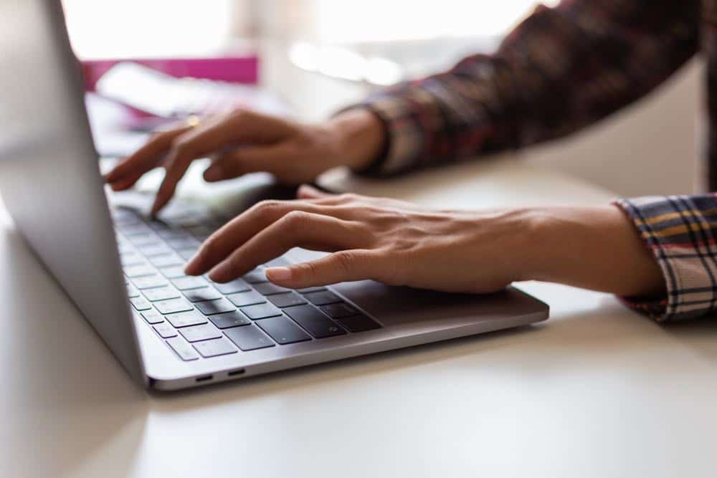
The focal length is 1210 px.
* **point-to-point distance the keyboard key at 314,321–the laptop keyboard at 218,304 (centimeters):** 5.3
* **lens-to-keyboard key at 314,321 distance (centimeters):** 61.2
